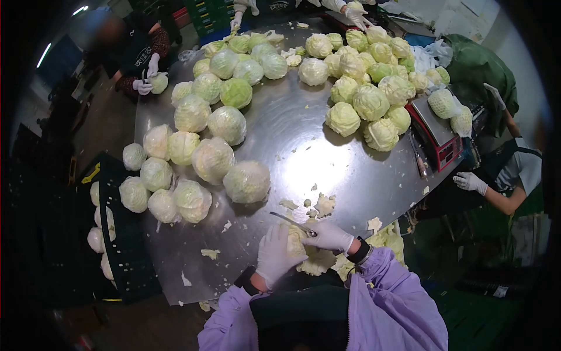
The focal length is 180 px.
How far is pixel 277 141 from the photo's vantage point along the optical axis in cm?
64.0

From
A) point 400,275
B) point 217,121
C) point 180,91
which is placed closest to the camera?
point 400,275

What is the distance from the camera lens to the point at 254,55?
0.677 m

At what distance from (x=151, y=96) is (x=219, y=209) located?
2.627 ft

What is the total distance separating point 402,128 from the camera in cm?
54.2

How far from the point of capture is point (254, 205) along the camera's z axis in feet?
1.893

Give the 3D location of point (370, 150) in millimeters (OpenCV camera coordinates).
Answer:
(322, -83, 602)

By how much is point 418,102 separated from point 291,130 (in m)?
0.553

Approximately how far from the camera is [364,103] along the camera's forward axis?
500mm

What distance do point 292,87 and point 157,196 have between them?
2.228 feet

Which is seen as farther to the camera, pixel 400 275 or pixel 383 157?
pixel 383 157

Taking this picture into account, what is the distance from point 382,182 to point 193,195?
0.628 meters

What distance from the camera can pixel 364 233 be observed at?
524mm

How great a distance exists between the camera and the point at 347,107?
0.543 meters

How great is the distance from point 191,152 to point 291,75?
0.547 m

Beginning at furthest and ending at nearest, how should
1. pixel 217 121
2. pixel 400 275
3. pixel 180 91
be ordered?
pixel 180 91, pixel 217 121, pixel 400 275

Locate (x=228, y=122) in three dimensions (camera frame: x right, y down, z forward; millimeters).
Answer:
(-177, -165, 547)

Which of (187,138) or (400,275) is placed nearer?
(400,275)

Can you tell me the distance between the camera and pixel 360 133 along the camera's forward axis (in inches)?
24.28

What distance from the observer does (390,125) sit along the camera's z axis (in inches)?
19.93

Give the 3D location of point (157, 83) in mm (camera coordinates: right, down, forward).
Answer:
(-666, -475, 693)

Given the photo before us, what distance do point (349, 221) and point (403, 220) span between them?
44.15 inches

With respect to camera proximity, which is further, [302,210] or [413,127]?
[413,127]
